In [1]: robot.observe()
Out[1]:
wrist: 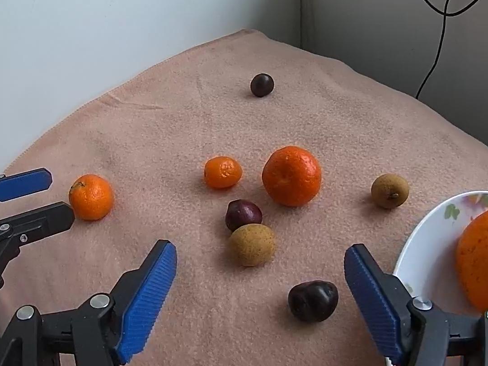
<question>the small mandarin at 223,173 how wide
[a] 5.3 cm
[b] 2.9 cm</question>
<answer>[b] 2.9 cm</answer>
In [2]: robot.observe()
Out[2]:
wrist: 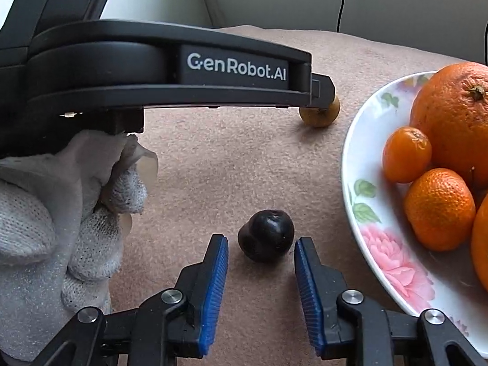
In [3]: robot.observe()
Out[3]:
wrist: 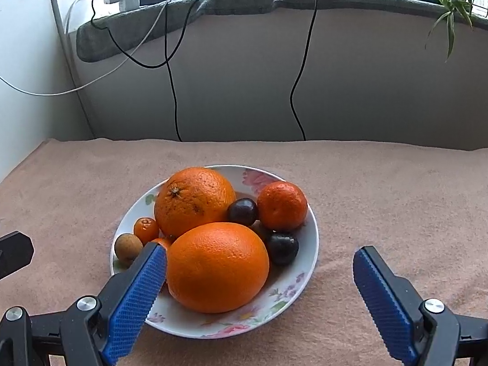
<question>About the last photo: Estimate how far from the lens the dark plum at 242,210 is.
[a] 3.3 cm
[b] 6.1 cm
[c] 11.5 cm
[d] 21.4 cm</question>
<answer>[d] 21.4 cm</answer>
